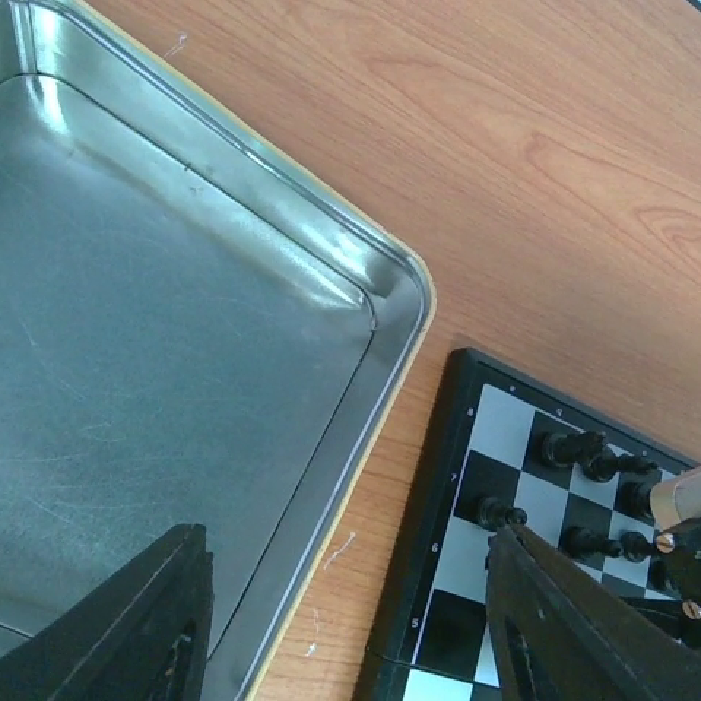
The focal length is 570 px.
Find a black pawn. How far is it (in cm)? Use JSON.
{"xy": [562, 449], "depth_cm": 27.3}
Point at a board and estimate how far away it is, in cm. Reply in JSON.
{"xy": [430, 650], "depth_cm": 24.0}
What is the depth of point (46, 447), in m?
0.207
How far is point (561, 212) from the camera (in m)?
0.336
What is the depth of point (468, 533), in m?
0.257
